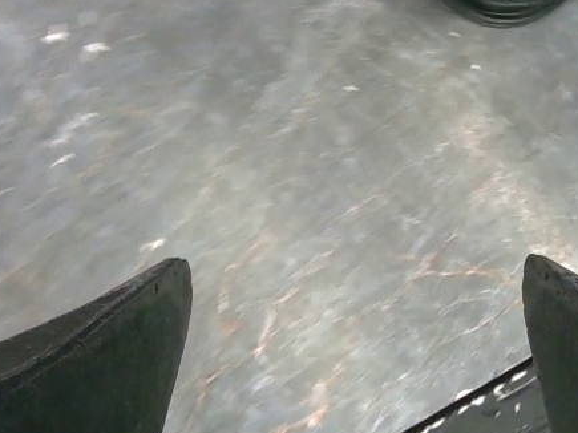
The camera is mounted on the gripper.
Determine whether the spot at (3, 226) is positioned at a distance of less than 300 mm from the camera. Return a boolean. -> False
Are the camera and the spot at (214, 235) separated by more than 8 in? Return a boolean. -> True
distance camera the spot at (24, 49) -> 37.1 cm
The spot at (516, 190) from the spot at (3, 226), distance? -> 33.7 cm
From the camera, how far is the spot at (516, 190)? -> 36.3 cm
